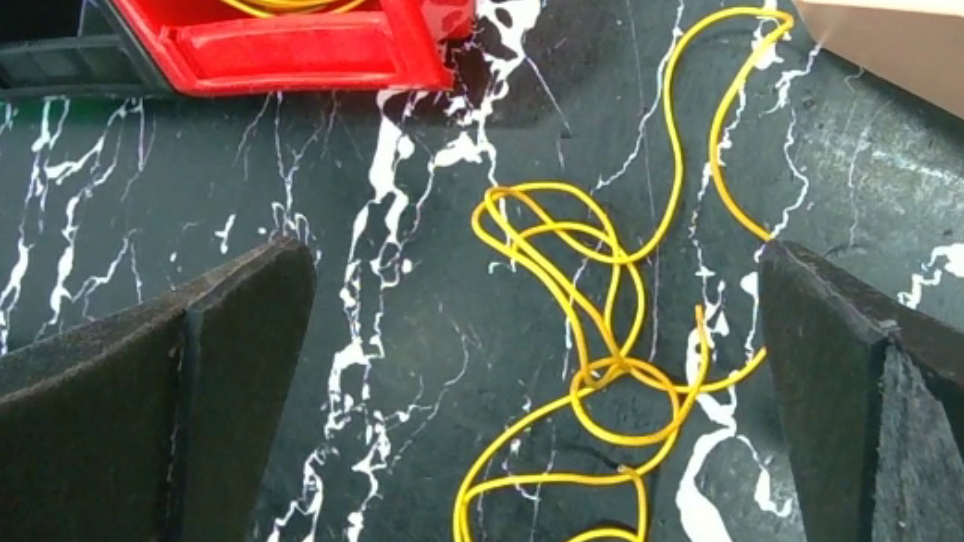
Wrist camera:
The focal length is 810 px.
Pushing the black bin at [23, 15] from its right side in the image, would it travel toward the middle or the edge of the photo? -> The edge.
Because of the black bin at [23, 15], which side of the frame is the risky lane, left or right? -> Left.
